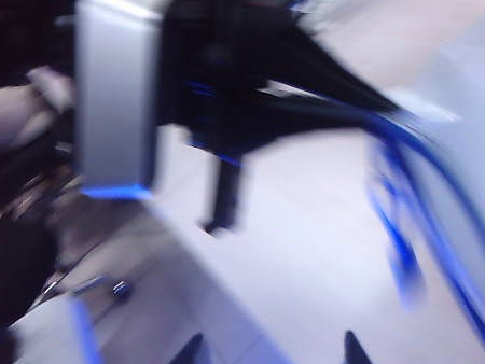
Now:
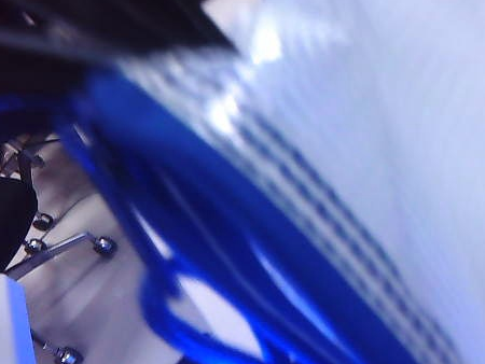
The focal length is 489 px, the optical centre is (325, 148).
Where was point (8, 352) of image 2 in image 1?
[80, 355]
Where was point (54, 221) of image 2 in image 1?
[72, 264]
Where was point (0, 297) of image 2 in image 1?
[67, 312]
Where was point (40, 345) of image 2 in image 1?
out of view
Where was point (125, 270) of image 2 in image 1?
[141, 312]
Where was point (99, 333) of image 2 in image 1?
out of view
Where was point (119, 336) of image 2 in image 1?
out of view
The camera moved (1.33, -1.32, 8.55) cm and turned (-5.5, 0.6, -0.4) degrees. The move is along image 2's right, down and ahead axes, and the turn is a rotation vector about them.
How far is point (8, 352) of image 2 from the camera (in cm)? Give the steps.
In image 1: (80, 355)
Lens distortion: small
Corrected for the turn = (80, 355) rotated by (5.5, -0.6, 0.4) degrees = (81, 301)
Shift in x = 81 − 8 = 73 px
Pixels from centre = 81 − 325 = -244 px
Depth = (focal length × move right − pixels from centre × move ahead) / shift = (489 × 1.33 − (-244) × 8.55) / 73 = (650.37 − (-2086.2)) / 73 = 2736.57 / 73 = 37.5 cm
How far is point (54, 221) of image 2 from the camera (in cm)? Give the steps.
In image 1: (72, 264)
Lens distortion: small
Corrected for the turn = (72, 264) rotated by (5.5, -0.6, 0.4) degrees = (69, 214)
Shift in x = 69 − 54 = 15 px
Pixels from centre = 69 − 325 = -256 px
Depth = (focal length × move right − pixels from centre × move ahead) / shift = (489 × 1.33 − (-256) × 8.55) / 15 = (650.37 − (-2188.8)) / 15 = 2839.17 / 15 = 189.3 cm
